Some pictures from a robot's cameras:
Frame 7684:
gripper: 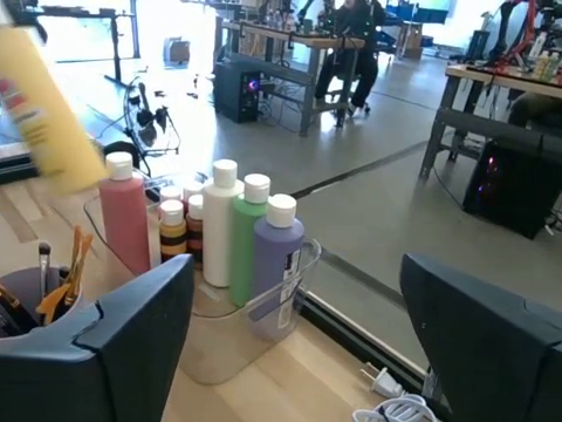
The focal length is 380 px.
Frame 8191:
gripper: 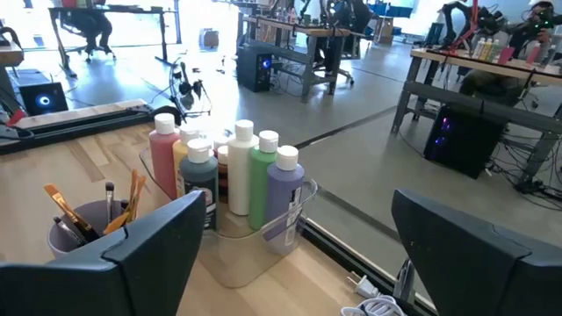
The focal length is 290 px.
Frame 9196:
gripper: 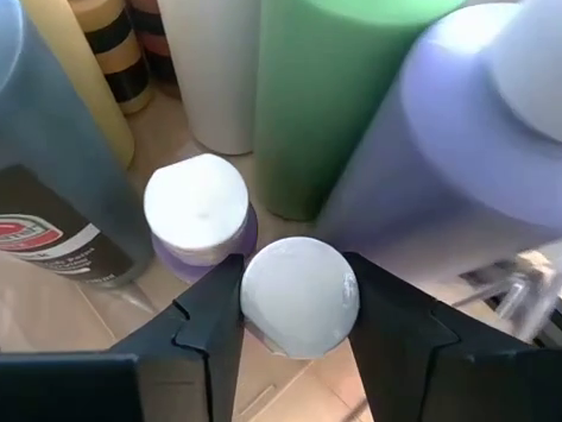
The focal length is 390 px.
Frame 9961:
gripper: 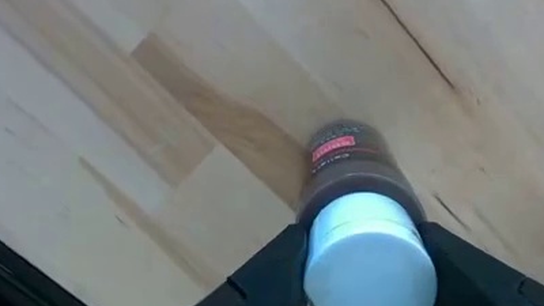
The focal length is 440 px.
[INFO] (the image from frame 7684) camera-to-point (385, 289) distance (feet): 6
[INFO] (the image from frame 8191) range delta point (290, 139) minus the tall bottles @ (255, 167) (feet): 7
